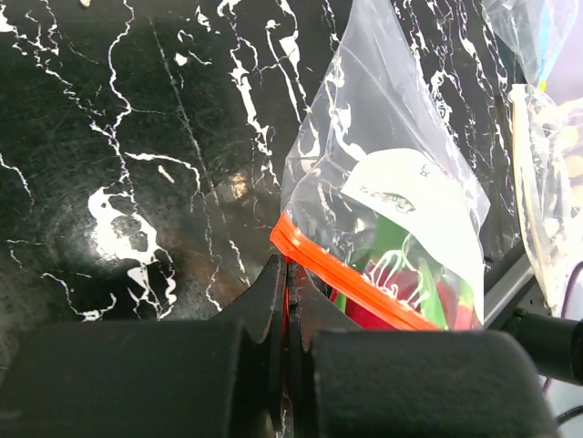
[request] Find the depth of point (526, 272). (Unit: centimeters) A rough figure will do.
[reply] 42 cm
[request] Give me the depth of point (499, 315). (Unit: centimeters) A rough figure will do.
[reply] 38 cm
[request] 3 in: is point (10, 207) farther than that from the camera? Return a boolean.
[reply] true
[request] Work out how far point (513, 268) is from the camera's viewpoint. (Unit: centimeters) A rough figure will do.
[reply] 42 cm
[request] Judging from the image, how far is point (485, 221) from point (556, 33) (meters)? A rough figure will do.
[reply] 0.26 m
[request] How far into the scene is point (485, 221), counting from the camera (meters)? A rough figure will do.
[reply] 0.38 m
